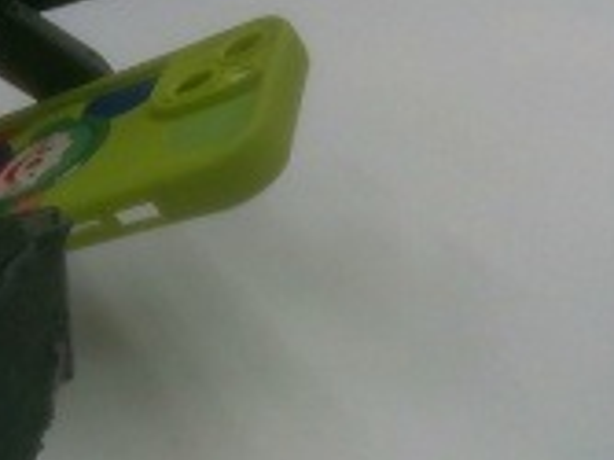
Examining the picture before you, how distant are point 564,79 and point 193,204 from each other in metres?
0.260

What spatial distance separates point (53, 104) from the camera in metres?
0.249

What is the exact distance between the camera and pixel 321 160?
1.114 ft

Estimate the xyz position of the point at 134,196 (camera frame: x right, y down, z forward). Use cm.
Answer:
(-4.0, -0.8, 18.3)

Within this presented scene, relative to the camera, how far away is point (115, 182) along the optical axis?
189 millimetres

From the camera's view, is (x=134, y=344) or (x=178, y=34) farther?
(x=178, y=34)

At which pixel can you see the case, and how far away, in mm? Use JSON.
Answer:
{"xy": [123, 152], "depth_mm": 200}

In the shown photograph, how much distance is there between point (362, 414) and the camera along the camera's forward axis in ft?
0.764

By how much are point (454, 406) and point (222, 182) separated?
0.338 feet

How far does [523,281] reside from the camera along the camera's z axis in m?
0.273

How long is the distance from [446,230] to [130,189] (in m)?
0.147

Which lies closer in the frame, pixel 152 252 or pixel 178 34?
pixel 152 252

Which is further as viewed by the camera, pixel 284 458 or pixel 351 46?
pixel 351 46

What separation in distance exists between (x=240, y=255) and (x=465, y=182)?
0.096 meters

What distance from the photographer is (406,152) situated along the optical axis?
339 millimetres

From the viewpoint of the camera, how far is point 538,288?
27.0cm

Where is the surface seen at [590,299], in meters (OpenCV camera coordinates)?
(0.093, 0.023, 0.264)

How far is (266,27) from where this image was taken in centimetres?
21.9
